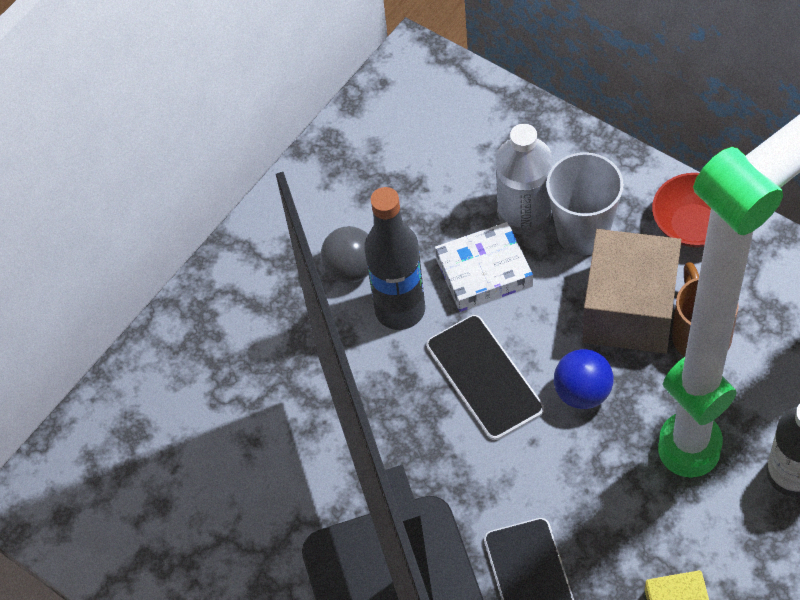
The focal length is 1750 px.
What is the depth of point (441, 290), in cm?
206.2
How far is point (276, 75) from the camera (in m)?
2.16
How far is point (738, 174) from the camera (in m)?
1.48
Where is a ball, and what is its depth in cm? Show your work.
Pixel: (583, 379)
Opposite edges: (583, 349), (583, 408)
Span in the image = 408 - 349 = 59 px
Real span ~ 6.5 cm
Distance from the camera = focal length * real span / span in the image = 1750 * 6.5 / 59 = 192.8 cm
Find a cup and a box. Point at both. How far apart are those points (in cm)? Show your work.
Cup: at (583, 194), depth ~ 207.2 cm
Box: at (631, 290), depth ~ 195.0 cm
Difference across the image ~ 12.1 cm
Depth difference = 207.2 - 195.0 = 12.2 cm
Total distance = sqrt(difference across the image**2 + depth difference**2) = sqrt(12.1**2 + 12.2**2) = 17.2 cm
